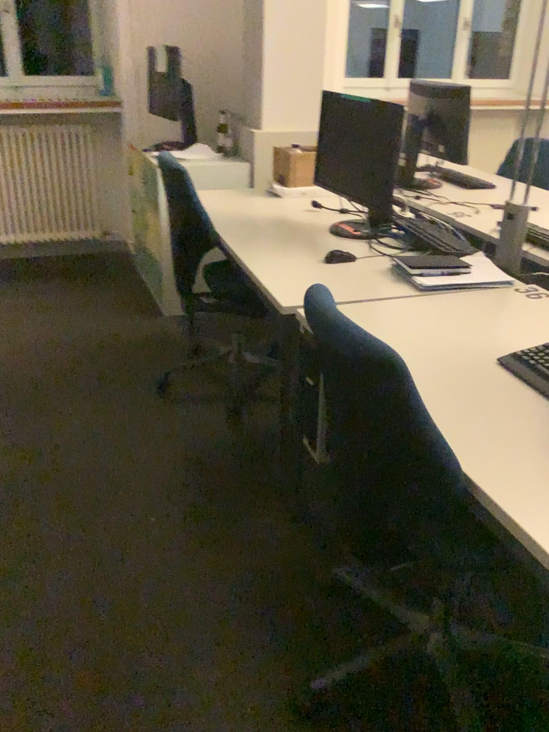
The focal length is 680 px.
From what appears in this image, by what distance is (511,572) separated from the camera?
2036mm

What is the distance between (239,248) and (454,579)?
51.3 inches

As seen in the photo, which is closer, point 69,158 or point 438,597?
point 438,597

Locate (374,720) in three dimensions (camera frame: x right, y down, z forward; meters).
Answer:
(0.23, 0.82, 1.57)

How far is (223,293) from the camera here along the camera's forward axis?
2.78m

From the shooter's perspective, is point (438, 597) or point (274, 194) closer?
point (438, 597)

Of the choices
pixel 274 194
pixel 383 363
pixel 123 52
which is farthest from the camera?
pixel 123 52

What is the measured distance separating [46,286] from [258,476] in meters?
2.37

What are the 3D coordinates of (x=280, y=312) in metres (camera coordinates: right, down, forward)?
(0.02, -0.16, 2.09)

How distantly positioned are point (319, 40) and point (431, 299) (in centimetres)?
210

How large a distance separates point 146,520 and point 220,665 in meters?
0.62

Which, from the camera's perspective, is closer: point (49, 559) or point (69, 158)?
point (49, 559)

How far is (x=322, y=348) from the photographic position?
1157mm

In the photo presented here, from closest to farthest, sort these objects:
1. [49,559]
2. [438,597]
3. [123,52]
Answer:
[438,597] < [49,559] < [123,52]

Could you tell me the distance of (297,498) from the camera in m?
2.32

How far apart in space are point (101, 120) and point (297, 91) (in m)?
1.61

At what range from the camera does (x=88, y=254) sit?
471cm

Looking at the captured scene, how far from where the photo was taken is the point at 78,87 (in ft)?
14.6

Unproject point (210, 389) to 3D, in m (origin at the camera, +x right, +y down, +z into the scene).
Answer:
(-0.28, 0.10, 3.01)

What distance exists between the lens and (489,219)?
2912mm

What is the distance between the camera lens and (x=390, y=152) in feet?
7.95

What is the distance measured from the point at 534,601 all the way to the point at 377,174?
149 centimetres

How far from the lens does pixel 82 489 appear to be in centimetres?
233
